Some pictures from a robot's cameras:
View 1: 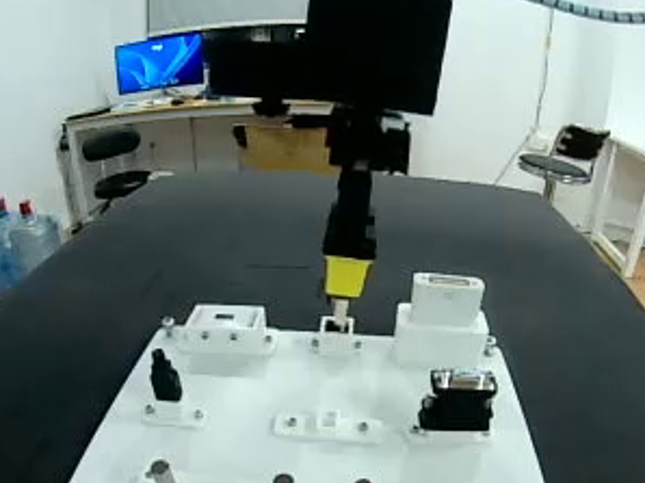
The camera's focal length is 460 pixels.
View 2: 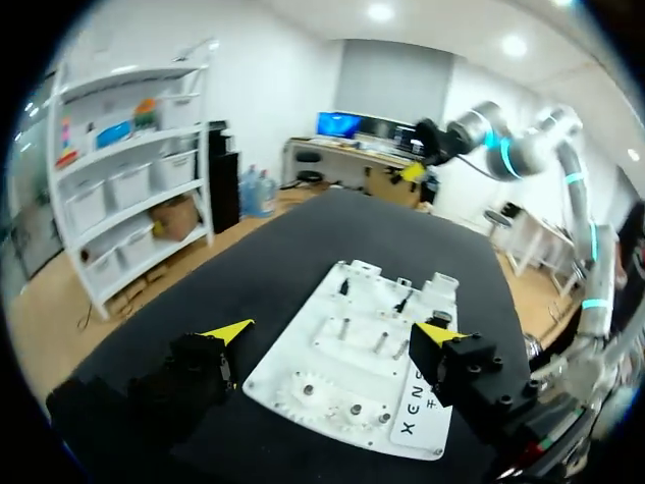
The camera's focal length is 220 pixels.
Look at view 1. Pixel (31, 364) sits 29.6 cm from the camera.
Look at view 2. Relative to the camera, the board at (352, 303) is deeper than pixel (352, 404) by 15.1 cm.
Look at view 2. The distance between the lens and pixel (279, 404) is 17.8 cm.
